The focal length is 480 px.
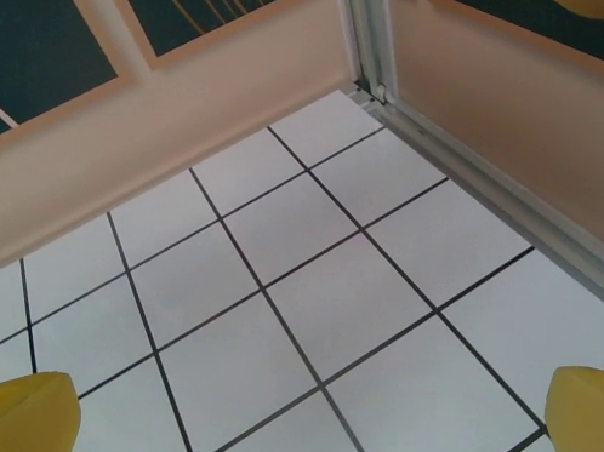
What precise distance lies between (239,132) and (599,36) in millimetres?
367

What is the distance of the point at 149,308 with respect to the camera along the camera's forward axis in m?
0.417

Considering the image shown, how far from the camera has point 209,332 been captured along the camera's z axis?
1.270ft

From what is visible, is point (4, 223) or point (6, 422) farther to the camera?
point (4, 223)

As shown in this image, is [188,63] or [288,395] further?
[188,63]

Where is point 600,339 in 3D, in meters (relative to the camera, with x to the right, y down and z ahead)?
(0.195, 0.074, 0.312)

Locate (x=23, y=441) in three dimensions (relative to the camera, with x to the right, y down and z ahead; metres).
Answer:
(-0.045, 0.035, 0.078)

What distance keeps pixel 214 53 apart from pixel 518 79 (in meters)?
0.300

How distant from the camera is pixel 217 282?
1.370ft

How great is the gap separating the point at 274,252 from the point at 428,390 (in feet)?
0.573

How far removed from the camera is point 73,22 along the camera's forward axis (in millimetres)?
424

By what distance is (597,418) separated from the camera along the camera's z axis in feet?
0.257

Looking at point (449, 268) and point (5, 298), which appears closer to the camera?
point (449, 268)

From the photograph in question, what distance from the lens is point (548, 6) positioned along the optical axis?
0.339 meters

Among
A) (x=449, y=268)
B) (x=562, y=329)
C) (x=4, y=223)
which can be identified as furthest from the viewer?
(x=4, y=223)

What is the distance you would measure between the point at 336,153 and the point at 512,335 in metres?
0.247

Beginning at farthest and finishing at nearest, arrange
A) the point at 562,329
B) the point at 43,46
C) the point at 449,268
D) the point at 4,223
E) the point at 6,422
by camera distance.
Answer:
1. the point at 4,223
2. the point at 43,46
3. the point at 449,268
4. the point at 562,329
5. the point at 6,422

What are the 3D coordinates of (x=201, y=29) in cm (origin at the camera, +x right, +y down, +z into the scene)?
(-10.2, -19.9, 48.1)

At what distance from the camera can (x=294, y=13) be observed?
1.698 ft

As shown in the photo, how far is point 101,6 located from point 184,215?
206mm

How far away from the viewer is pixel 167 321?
0.403 metres

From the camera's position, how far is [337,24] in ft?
1.806

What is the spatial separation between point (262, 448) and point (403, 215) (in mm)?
219
